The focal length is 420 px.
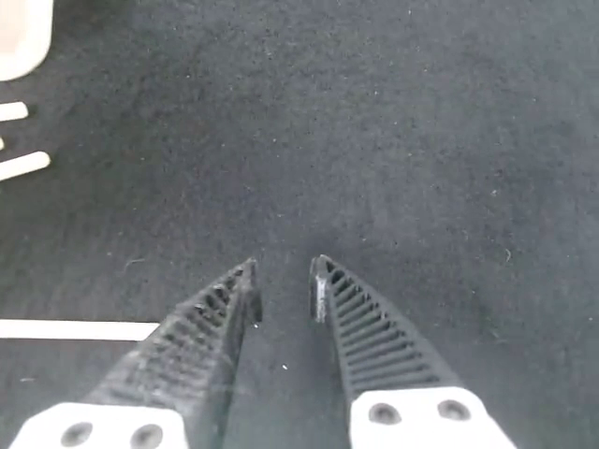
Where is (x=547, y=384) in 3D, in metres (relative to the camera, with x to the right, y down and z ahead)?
(0.094, 0.062, 0.157)

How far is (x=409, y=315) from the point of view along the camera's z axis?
0.525 feet

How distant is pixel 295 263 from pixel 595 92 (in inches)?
6.11

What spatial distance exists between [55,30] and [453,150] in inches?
6.78

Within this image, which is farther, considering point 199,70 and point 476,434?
point 199,70

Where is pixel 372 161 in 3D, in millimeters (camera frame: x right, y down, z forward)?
(32, -23, 174)

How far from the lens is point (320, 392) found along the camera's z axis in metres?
0.152

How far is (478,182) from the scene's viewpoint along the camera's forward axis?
0.175 metres

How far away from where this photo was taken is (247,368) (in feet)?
0.498

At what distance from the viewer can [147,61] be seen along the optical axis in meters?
0.177

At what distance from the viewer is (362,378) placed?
3.44 inches

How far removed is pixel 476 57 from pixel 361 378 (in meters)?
0.160

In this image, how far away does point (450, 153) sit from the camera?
177 millimetres

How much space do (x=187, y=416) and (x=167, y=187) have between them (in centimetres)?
10.4

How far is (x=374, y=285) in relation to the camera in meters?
0.162

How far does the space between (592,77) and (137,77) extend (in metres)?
0.199

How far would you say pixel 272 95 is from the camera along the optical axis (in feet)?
0.582

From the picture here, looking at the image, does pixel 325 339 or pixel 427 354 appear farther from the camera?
pixel 325 339

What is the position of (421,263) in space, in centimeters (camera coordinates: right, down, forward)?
(5.0, 1.7, 16.5)

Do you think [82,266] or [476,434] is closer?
[476,434]

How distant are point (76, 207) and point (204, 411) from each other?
0.109 meters
